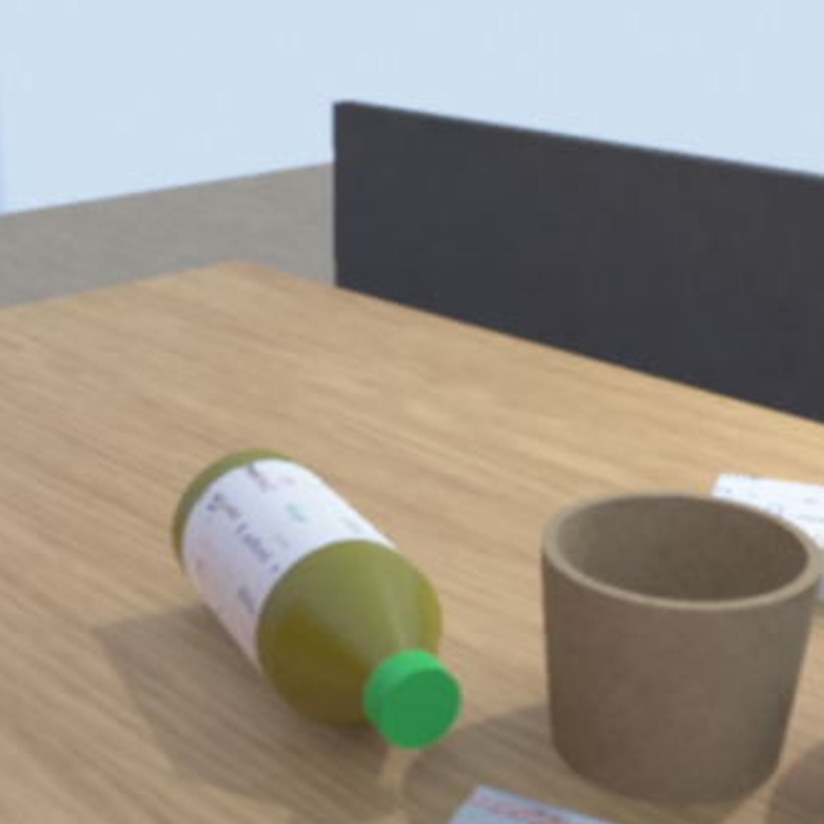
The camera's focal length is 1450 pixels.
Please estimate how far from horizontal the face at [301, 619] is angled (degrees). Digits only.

60

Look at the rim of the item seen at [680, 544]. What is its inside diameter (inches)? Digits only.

3

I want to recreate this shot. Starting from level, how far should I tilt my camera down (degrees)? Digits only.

20

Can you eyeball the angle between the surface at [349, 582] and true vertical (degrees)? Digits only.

56

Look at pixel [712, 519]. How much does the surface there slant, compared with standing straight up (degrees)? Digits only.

3

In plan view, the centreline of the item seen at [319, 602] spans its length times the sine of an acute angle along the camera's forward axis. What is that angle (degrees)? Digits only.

64

